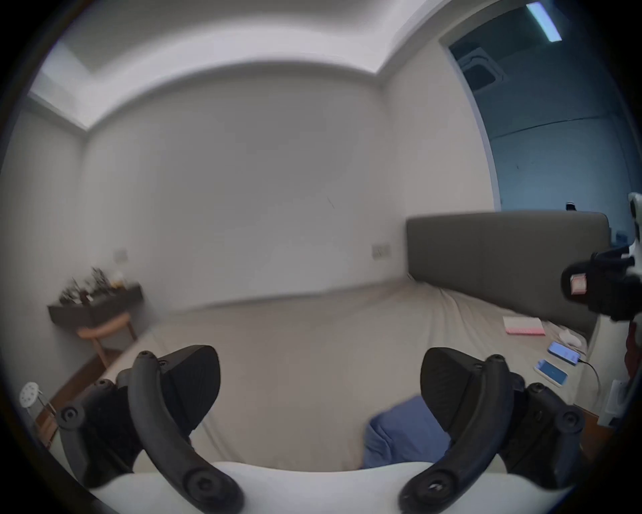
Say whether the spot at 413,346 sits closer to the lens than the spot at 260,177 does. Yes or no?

yes

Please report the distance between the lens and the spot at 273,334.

0.855 m

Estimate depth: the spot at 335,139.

1.321 m

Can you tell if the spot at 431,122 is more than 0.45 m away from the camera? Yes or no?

yes

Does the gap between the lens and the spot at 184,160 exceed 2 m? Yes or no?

no

